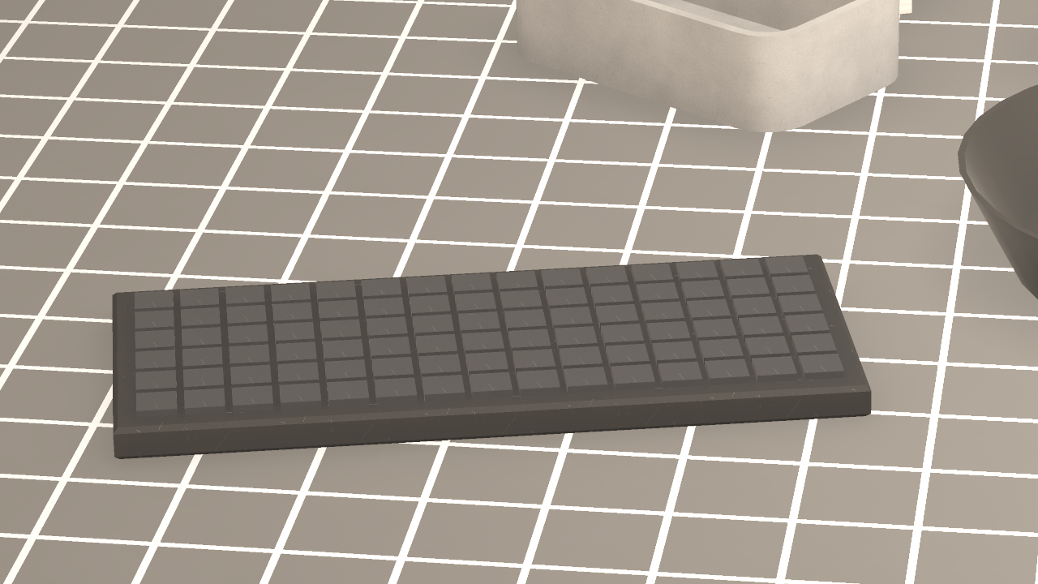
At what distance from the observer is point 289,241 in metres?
1.845

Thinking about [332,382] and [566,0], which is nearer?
[332,382]

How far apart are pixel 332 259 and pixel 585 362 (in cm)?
17.8

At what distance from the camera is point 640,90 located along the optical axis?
1.985 metres

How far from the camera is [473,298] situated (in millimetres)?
1748

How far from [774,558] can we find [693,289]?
0.205 metres

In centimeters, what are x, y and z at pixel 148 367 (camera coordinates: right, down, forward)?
(-14.9, 3.0, 169.5)

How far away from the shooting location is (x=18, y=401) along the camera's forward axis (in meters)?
1.707

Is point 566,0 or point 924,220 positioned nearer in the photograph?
point 924,220

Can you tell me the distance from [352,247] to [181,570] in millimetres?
295

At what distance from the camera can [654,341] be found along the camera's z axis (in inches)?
67.28

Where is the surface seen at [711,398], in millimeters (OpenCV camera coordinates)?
(76, 42, 1669)

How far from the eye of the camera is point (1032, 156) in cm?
185.8

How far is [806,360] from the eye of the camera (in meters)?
1.689

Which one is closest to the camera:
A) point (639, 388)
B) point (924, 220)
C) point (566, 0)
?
point (639, 388)

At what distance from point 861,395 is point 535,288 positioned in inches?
6.28

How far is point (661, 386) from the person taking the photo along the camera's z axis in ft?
5.501

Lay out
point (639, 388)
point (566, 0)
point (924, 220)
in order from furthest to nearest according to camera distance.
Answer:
point (566, 0), point (924, 220), point (639, 388)

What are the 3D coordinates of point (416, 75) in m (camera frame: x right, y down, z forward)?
(-0.049, -0.104, 2.016)

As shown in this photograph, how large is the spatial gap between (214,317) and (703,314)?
202mm

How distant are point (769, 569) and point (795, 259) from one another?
24.2 cm

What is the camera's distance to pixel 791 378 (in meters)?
1.679
